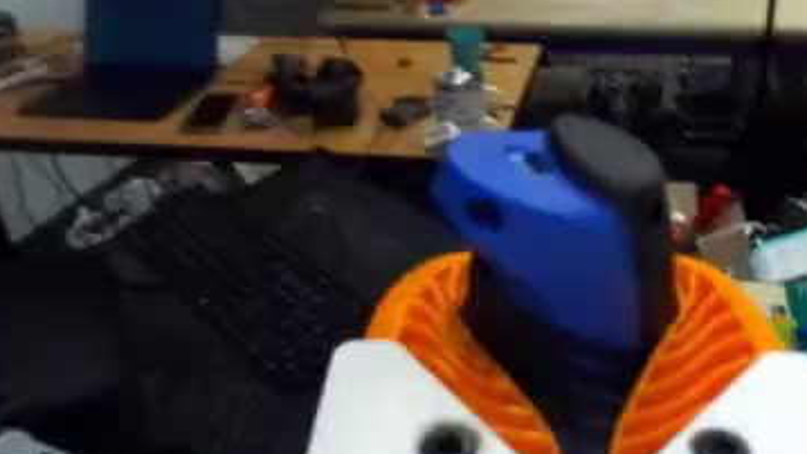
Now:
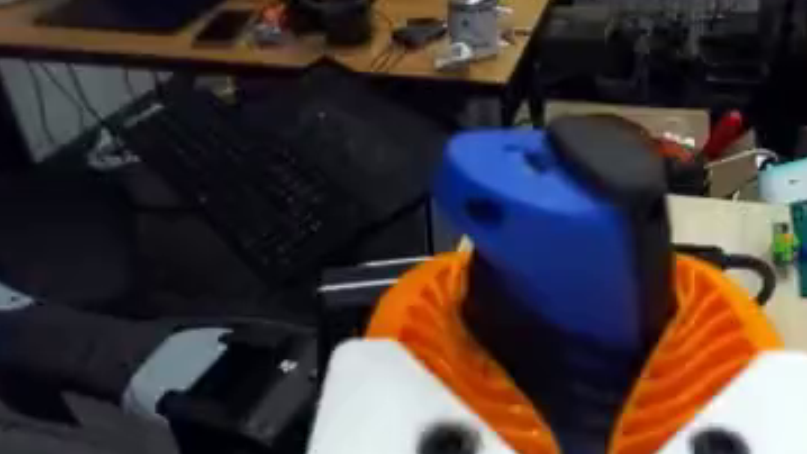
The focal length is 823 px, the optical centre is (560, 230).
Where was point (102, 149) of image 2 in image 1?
[80, 226]
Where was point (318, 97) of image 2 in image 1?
[312, 190]
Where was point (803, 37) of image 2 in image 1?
[776, 93]
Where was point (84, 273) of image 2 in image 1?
[72, 363]
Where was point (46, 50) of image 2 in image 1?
[29, 142]
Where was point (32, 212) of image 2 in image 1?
[17, 301]
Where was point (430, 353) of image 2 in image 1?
on the gripper
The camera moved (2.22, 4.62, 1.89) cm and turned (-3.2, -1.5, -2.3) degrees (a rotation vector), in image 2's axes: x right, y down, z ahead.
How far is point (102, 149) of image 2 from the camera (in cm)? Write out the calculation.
Same point in image 1: (80, 226)
Lens distortion: small
With the camera's turn undone = (80, 226) rotated by (3.2, 1.5, 2.3) degrees = (109, 162)
Shift in y = 162 - 149 = 13 px
Pixels from centre = 162 - 230 = -68 px
Depth = (focal length × move down - pixels from centre × move ahead) / shift = (823 × 4.62 - (-68) × 1.89) / 13 = (3802.26 - (-128.52)) / 13 = 3930.78 / 13 = 302.4 cm
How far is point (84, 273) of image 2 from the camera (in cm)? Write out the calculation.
Same point in image 1: (72, 363)
Lens distortion: small
With the camera's turn undone = (72, 363) rotated by (3.2, 1.5, 2.3) degrees = (100, 296)
Shift in y = 296 - 273 = 23 px
Pixels from centre = 296 - 230 = 66 px
Depth = (focal length × move down - pixels from centre × move ahead) / shift = (823 × 4.62 - 66 × 1.89) / 23 = (3802.26 - 124.74) / 23 = 3677.52 / 23 = 159.9 cm
